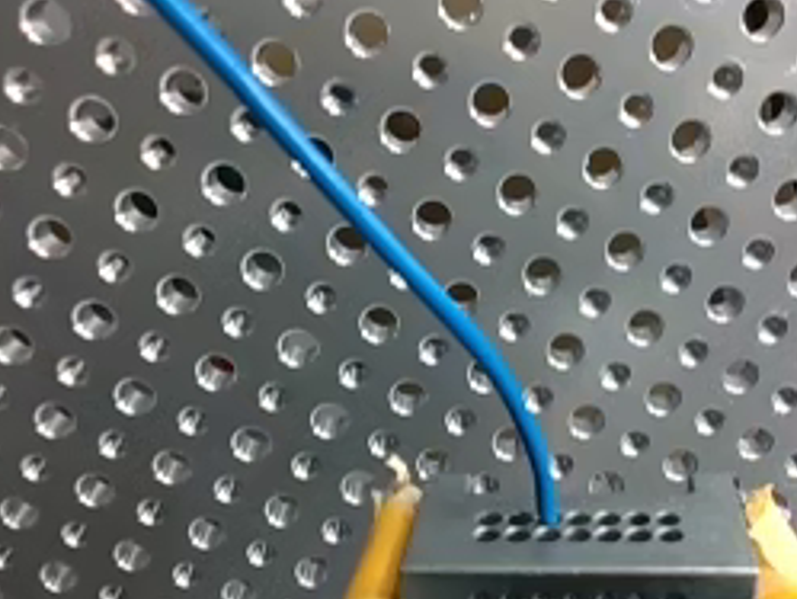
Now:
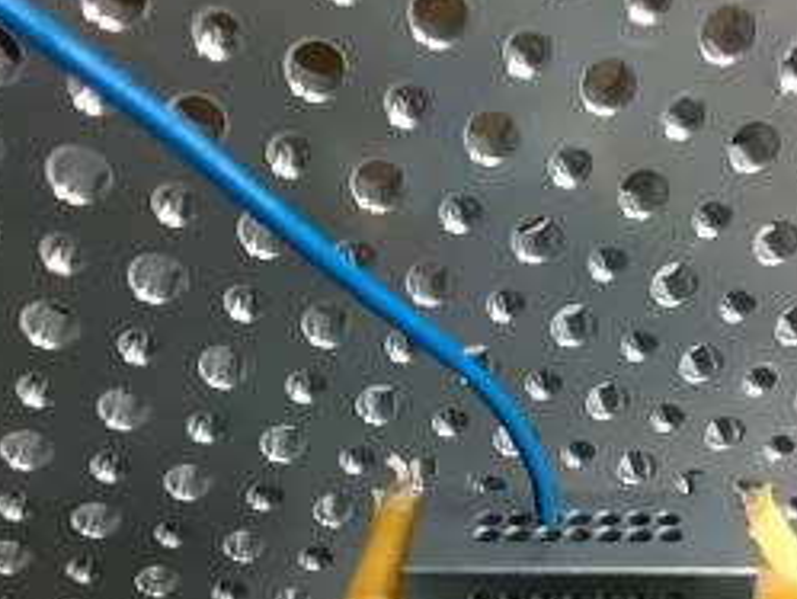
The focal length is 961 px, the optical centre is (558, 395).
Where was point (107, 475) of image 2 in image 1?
out of view
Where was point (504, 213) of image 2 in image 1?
hidden
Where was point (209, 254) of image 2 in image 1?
hidden
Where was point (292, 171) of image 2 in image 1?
hidden
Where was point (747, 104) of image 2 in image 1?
out of view
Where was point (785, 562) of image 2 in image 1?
on the gripper
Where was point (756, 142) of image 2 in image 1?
out of view
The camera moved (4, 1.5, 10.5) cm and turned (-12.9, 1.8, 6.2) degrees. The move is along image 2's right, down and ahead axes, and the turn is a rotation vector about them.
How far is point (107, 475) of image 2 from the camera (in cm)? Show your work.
Same point in image 1: out of view, so can't triangulate
Depth by eye ≈ 18.5 cm
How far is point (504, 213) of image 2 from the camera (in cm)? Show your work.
Same point in image 1: hidden, so can't triangulate
Depth by eye ≈ 16.5 cm
